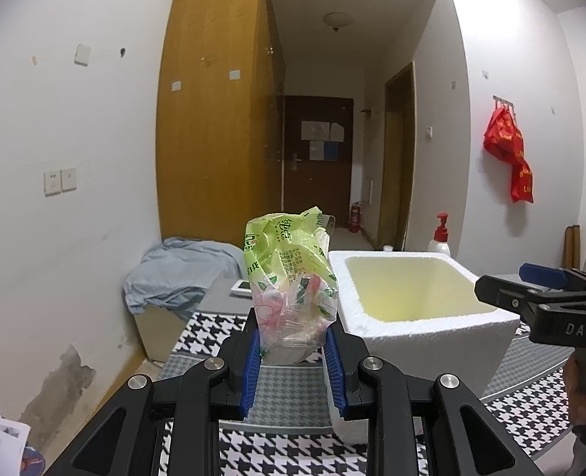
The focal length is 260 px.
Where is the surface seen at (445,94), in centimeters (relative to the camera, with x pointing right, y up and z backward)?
(104.9, 100.4, -135.6)

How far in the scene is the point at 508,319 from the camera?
156 mm

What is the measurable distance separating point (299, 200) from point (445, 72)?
9.571 ft

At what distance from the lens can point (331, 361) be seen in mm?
87

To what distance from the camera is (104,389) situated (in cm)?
80.0

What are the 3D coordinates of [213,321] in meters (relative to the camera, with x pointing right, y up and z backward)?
(-0.143, -0.151, -0.434)

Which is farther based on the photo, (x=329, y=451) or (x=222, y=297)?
(x=222, y=297)

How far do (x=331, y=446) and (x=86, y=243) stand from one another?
1.102 m

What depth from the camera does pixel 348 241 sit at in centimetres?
337.8

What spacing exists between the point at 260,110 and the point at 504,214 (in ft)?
5.844

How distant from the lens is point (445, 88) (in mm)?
1332

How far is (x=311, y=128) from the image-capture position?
3.662 m

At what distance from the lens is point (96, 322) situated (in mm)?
843

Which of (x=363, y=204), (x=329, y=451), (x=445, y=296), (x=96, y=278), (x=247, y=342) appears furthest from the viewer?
(x=363, y=204)

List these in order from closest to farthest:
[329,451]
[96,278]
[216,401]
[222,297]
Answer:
[216,401]
[329,451]
[222,297]
[96,278]

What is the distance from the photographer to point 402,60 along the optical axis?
194.0 centimetres

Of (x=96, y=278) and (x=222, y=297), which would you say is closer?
(x=222, y=297)

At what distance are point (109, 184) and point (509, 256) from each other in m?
2.437

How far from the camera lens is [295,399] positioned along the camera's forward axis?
0.276 meters

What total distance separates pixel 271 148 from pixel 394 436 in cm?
256.0

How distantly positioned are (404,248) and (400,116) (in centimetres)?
147.5

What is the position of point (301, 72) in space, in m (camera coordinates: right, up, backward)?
(0.137, 2.570, -3.397)

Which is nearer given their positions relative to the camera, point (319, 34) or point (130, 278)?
point (130, 278)
